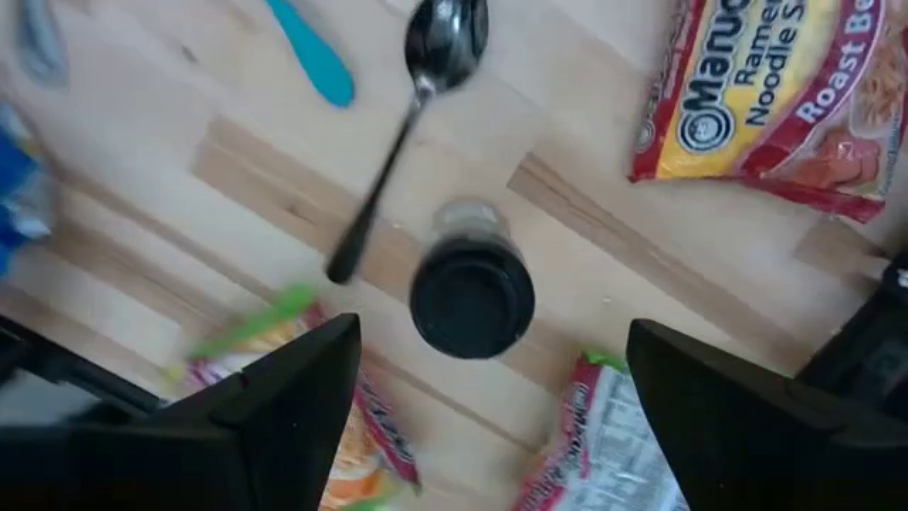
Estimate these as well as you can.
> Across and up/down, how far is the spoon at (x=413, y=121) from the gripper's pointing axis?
Move 3.3 centimetres left and 3.8 centimetres up.
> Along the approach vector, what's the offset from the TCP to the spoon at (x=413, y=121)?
Approx. 16.0 centimetres.
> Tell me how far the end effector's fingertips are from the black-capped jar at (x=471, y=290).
Distance is 5.0 centimetres.
